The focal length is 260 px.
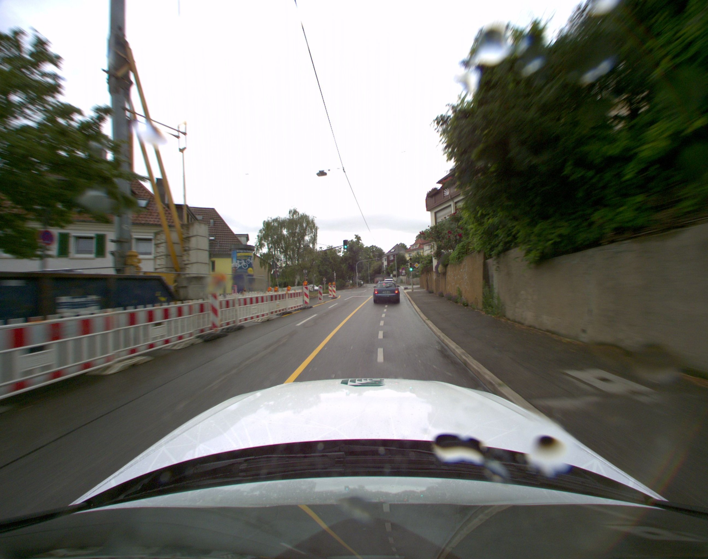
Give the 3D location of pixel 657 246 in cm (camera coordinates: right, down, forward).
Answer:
(435, -45, 387)

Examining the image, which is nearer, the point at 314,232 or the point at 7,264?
the point at 7,264

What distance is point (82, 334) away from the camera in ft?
14.0

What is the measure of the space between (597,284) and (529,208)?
2781 millimetres

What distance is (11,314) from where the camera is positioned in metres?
3.55

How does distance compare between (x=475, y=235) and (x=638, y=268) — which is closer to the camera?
(x=638, y=268)

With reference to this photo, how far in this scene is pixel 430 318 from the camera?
965 centimetres

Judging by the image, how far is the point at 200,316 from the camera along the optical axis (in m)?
7.28

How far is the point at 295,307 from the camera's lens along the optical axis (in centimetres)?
1397

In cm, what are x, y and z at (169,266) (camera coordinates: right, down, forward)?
(-891, -52, 1246)

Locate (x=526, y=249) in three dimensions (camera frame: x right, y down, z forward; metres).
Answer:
(4.35, -0.72, 6.89)

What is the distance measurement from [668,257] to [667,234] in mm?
314

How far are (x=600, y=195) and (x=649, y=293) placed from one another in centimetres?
204

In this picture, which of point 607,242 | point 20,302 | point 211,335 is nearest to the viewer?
point 20,302

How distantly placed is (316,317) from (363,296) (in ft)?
46.9

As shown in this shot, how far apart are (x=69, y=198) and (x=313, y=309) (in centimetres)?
1073

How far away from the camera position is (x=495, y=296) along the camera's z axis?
29.6 feet

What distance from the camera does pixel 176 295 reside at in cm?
699

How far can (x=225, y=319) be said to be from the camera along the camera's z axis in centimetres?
835

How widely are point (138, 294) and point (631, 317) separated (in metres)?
9.45

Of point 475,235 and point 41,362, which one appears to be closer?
point 41,362

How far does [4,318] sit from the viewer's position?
3.66 metres

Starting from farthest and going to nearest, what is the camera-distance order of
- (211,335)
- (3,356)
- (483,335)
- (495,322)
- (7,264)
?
(7,264) > (495,322) > (211,335) > (483,335) > (3,356)
